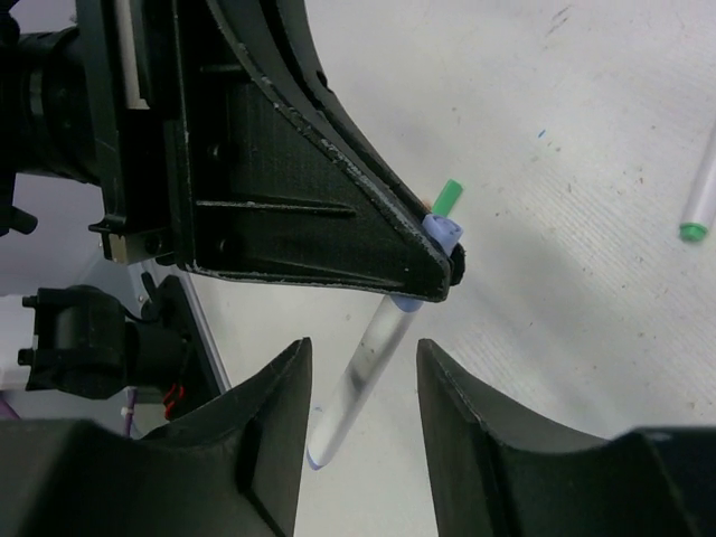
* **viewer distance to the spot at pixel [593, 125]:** 0.287 meters
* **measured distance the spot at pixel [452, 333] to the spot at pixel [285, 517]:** 0.227 meters
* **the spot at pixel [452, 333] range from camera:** 0.311 meters
